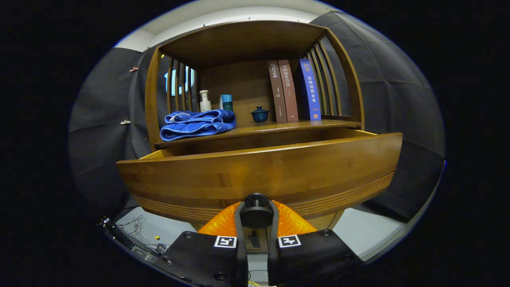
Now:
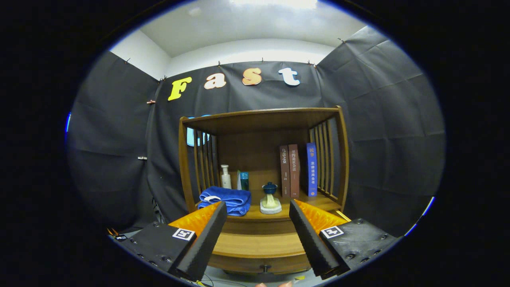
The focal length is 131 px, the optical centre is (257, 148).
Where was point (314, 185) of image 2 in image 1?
[316, 106]
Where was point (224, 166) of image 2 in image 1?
[203, 91]
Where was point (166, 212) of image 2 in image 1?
hidden
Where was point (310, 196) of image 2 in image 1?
[312, 119]
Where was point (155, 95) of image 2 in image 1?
[138, 63]
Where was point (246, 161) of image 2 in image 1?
[231, 90]
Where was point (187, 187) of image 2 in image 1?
[151, 105]
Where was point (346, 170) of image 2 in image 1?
[352, 76]
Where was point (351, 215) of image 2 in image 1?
hidden
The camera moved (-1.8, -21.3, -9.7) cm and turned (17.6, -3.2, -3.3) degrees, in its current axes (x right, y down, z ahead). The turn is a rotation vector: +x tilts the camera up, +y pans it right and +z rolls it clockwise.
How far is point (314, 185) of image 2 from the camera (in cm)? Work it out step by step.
Match in image 1: (316, 106)
Lens distortion: too large to triangulate
Depth by eye ≈ 50.0 cm
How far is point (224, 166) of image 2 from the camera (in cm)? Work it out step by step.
Match in image 1: (203, 91)
Lens distortion: too large to triangulate
Depth by eye ≈ 60.5 cm
